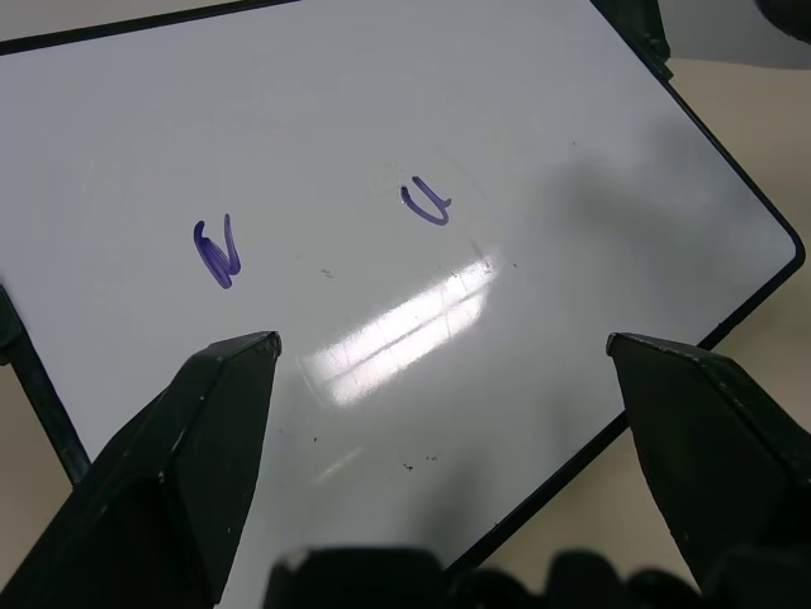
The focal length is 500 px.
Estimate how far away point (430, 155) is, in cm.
18.5
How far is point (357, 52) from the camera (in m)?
0.194
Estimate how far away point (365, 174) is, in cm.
17.3
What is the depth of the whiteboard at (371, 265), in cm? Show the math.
Physical size ≈ 19.6 cm
Endpoints: (164, 28), (552, 472)
Size in the image = √((552 - 164)² + (472 - 28)²) = 590 px
Distance = focal length · physical size / size in the image = 500 · 19.6 / 590 = 16.6 cm
